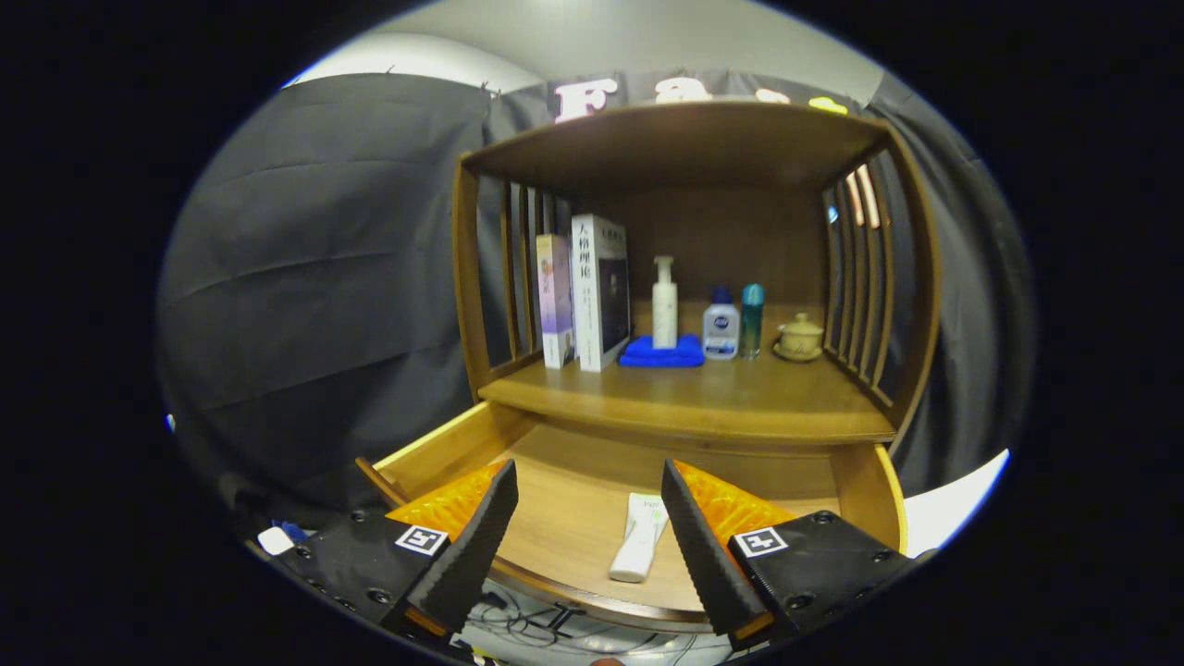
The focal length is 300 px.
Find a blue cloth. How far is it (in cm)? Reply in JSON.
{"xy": [643, 357], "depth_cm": 49.9}
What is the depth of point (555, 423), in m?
0.51
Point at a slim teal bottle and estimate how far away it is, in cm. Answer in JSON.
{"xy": [754, 294], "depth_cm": 46.0}
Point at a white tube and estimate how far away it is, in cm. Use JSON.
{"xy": [647, 510], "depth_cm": 29.7}
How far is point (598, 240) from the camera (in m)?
0.45
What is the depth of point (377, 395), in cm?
75.7
